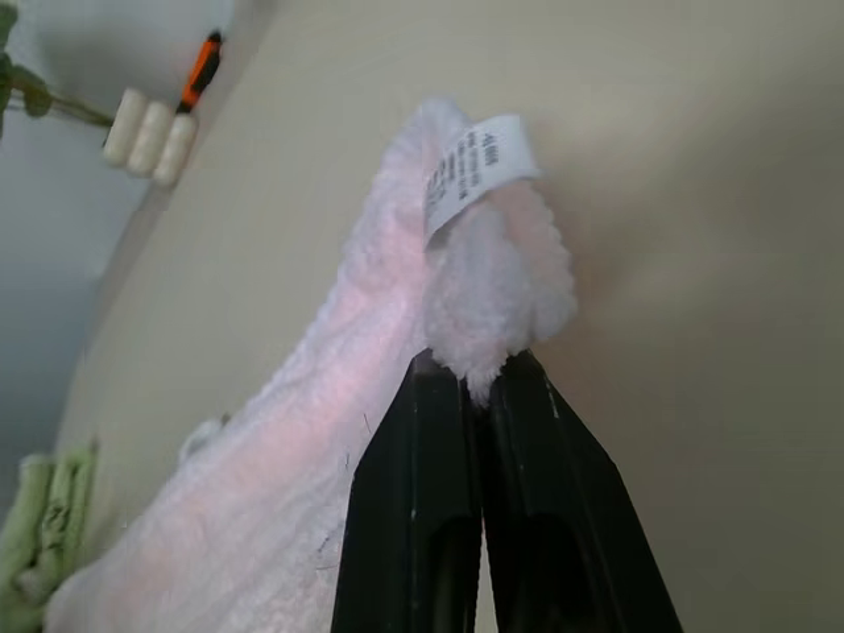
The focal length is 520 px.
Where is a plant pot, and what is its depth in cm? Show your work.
Location: (149, 136)
Edges: (135, 175), (166, 103)
Apparent span = √((166 − 135)² + (175 − 103)²) = 78 px
Real span ≈ 9.3 cm
Distance from the camera = focal length × real span / apparent span = 520 × 9.3 / 78 = 62.0 cm
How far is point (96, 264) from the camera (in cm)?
87.4
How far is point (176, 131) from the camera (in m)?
0.61
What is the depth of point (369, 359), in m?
0.15
